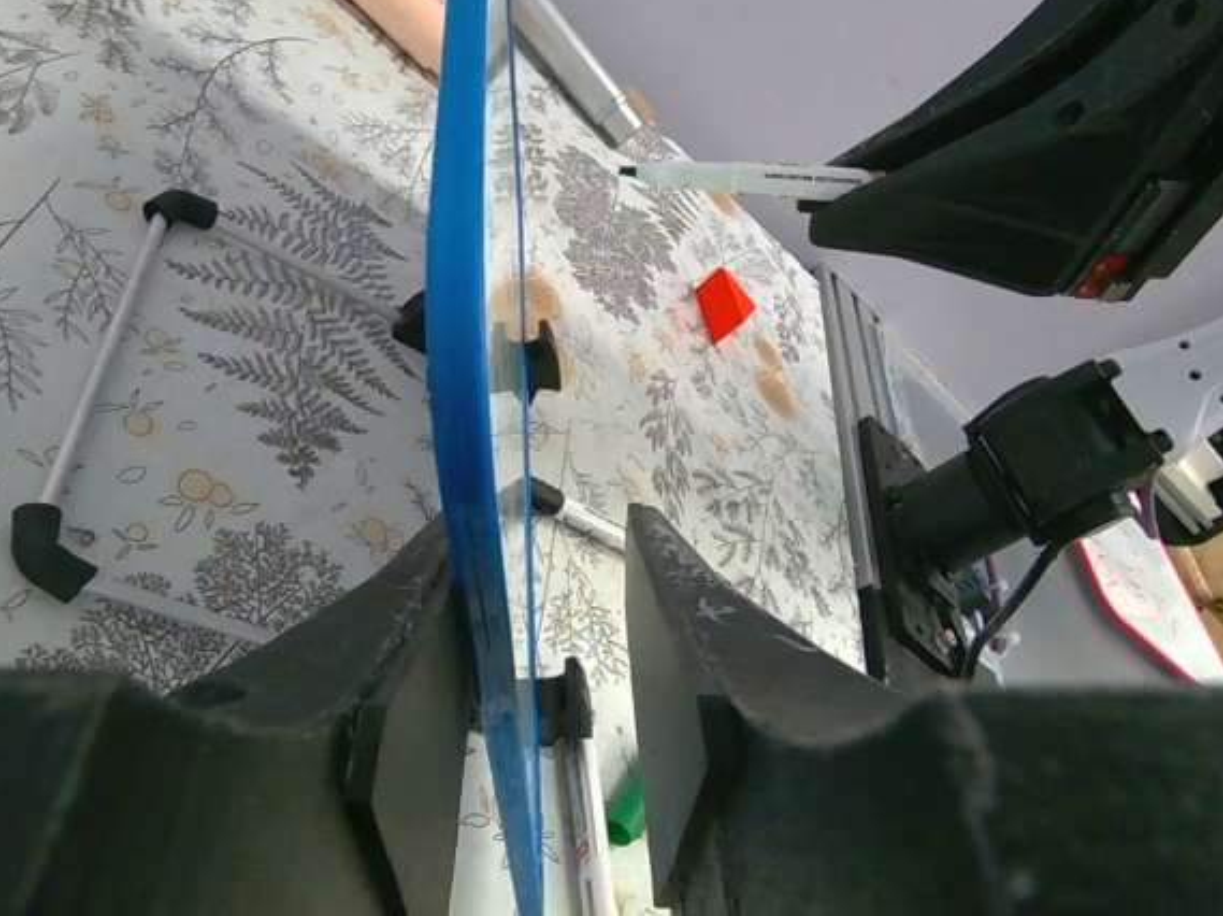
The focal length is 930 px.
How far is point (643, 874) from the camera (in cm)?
29.8
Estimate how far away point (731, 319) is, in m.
0.574
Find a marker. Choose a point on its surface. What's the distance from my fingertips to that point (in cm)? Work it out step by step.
Where the fingertips would meet: pixel (549, 526), depth ≈ 14.9 cm
Marker: pixel (744, 177), depth ≈ 28.4 cm
Forward = object depth − fingertip depth = 28.4 − 14.9 = 13.5 cm
Right of the fingertips ≈ 5.8 cm
Down from the fingertips ≈ -9.0 cm
Straight-line distance = √(forward² + right² + down²) = √(13.5² + 5.8² + (-9.0)²) = 17.2 cm
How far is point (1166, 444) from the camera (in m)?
0.482
